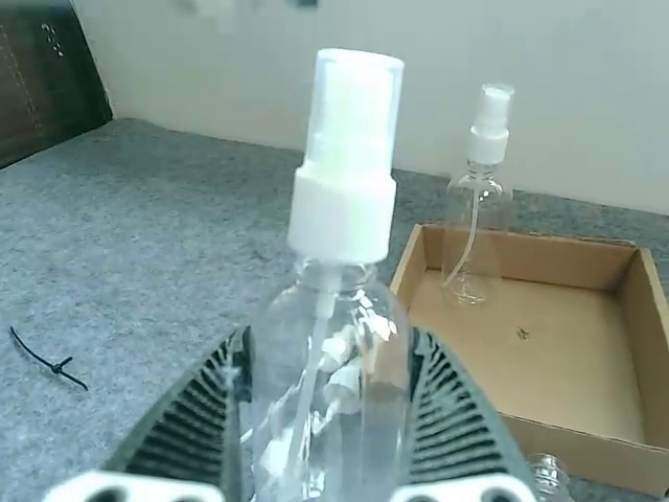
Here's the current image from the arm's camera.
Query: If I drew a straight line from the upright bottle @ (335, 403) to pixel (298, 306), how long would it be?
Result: 2.4 centimeters.
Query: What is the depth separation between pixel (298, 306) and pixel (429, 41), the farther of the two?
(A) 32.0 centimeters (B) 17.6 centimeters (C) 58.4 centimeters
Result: A
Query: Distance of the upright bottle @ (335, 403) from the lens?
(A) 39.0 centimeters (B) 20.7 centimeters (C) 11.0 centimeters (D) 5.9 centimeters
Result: C
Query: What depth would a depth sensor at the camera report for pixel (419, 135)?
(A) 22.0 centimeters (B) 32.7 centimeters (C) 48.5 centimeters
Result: C
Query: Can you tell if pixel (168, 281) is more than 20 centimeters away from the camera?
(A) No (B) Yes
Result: B
